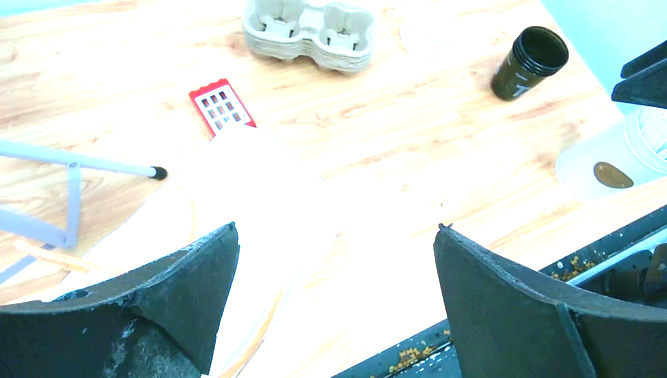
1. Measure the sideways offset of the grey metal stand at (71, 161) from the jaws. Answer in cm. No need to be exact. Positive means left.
27
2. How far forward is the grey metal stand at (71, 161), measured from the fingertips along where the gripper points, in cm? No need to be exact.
16
